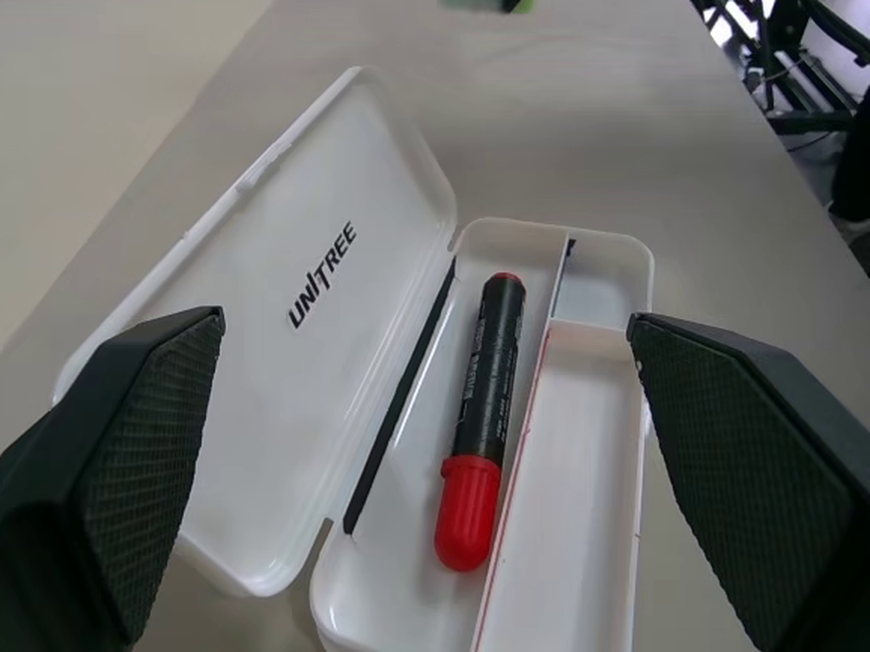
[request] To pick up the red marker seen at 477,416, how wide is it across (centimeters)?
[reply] Approximately 1.7 centimeters.
